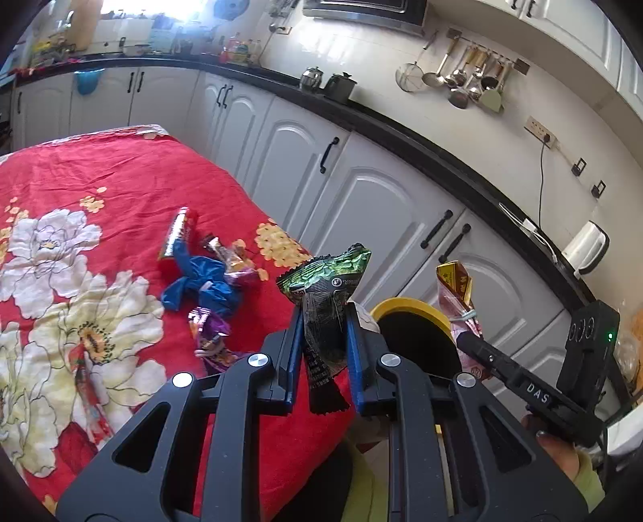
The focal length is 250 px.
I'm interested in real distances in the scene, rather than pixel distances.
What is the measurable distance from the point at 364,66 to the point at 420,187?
39.17 inches

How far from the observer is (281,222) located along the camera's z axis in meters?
0.96

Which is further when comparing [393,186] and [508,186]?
[508,186]

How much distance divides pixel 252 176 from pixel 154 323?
3.057 feet

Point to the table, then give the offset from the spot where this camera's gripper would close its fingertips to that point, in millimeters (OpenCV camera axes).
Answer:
[120, 181], offset (-313, -151, 149)

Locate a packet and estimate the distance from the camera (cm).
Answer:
(325, 289), 10.8 cm

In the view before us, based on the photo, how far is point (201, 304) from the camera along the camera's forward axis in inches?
7.79

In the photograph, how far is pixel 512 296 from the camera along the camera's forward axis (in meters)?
0.49

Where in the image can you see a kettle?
[337, 86]

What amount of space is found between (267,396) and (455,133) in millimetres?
1229

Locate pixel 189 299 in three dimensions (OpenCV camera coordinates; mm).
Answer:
(-127, 42, 212)

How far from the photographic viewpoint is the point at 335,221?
79.5 centimetres

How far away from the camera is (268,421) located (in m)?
0.16

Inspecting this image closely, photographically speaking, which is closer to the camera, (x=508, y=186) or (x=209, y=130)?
(x=508, y=186)

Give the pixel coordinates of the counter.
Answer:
(401, 137)

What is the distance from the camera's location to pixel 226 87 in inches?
38.74

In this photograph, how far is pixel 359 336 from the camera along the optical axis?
9.4cm

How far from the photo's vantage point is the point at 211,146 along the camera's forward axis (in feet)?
3.87

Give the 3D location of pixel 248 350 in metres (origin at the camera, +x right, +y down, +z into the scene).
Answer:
(-0.066, 0.086, 0.206)

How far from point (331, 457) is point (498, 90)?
1289 mm
